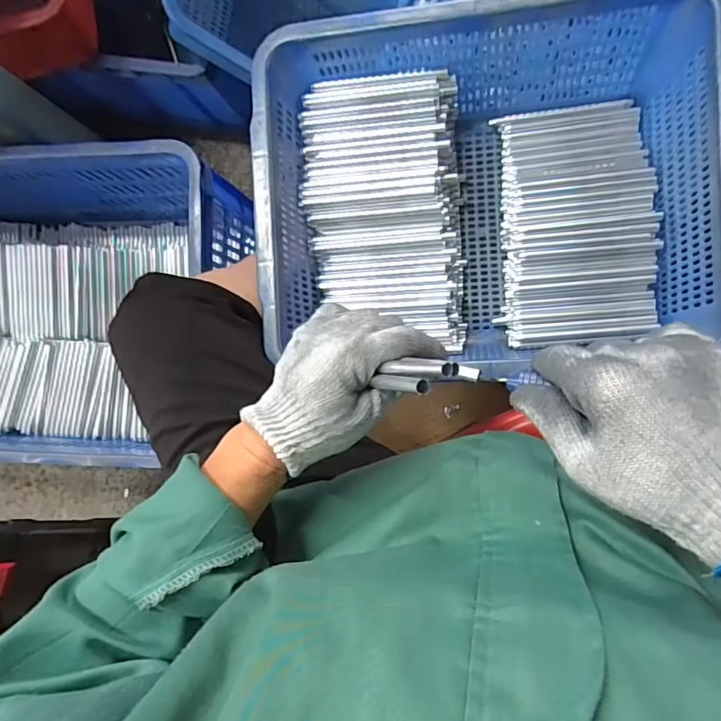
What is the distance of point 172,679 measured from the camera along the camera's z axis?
201 millimetres

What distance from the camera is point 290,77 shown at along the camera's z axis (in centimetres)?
53.2

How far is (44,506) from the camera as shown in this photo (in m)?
1.02

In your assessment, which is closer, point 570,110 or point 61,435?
point 570,110

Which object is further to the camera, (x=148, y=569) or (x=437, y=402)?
(x=437, y=402)

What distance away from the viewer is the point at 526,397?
26.7 centimetres

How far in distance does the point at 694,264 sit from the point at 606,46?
0.26m

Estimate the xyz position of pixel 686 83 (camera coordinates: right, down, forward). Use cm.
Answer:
(31.5, -26.4, 45.3)

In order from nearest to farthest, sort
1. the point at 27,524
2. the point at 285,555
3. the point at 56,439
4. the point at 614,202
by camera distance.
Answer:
the point at 285,555 < the point at 614,202 < the point at 27,524 < the point at 56,439

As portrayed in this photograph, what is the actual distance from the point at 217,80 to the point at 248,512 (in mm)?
724

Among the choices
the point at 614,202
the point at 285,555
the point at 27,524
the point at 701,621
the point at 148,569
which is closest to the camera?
the point at 701,621

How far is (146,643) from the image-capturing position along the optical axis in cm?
28.1

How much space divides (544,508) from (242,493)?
0.19 metres

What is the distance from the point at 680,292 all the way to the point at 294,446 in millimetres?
408

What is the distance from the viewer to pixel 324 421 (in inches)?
12.11

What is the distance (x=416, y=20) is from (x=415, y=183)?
143mm

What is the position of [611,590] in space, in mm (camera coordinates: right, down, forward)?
(132, 122, 233)

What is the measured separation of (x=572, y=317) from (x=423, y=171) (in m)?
0.22

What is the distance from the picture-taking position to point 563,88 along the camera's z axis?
546 mm

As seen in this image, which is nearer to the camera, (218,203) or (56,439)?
(218,203)

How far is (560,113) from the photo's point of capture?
1.809 ft

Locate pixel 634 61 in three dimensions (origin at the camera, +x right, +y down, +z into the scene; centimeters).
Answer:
(28.6, -30.7, 49.6)

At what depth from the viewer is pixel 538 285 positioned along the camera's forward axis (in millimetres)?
514
